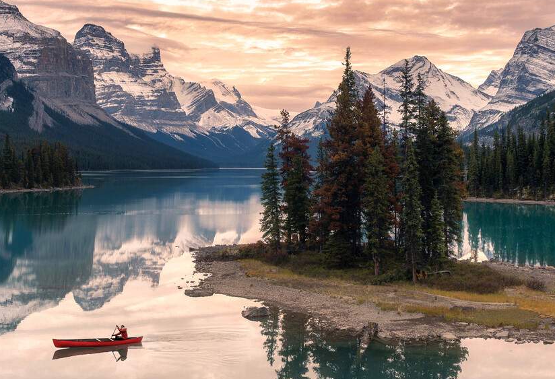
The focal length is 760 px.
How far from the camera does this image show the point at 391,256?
233 ft

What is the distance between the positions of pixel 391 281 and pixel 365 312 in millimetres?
12148

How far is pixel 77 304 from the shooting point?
202ft

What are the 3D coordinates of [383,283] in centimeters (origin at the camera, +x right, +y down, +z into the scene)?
(913, 804, 6548)

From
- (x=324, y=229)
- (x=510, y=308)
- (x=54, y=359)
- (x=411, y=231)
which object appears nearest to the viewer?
(x=54, y=359)

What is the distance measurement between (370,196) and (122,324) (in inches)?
965

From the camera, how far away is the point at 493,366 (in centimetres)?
4049

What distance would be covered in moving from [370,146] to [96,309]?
2784cm

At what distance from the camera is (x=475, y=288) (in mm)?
62395

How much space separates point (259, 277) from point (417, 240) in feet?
49.2

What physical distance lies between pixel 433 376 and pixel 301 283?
28.9 m

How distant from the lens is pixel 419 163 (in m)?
69.9

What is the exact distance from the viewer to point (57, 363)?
42.7 metres

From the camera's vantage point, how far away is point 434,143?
7089 centimetres

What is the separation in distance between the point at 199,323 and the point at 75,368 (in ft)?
40.3

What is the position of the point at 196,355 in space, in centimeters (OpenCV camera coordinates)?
(-462, 950, 4371)

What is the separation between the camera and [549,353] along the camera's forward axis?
4289 cm

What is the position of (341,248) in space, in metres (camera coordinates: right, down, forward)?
(6.04, 5.61, 72.01)

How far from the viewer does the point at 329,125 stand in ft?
238

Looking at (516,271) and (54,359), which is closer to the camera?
(54,359)

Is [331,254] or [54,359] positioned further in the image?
[331,254]

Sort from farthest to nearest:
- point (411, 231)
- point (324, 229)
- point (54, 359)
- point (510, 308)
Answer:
1. point (324, 229)
2. point (411, 231)
3. point (510, 308)
4. point (54, 359)

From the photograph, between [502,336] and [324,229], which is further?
[324,229]
